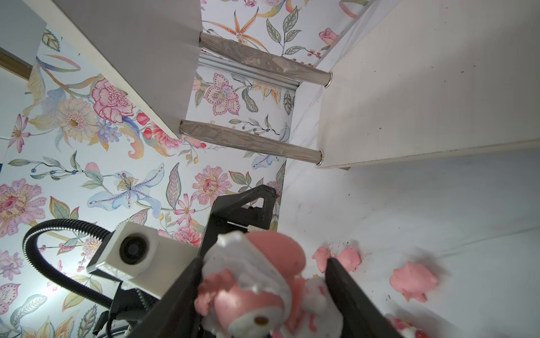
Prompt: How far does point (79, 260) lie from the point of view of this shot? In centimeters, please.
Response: 64.3 cm

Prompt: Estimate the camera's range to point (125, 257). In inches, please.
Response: 5.7 in

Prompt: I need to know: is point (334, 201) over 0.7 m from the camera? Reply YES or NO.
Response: NO

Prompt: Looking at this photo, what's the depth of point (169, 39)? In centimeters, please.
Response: 20.9 cm

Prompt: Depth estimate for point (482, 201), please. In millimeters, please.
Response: 186 mm

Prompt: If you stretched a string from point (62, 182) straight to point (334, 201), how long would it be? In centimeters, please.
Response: 87.1 cm

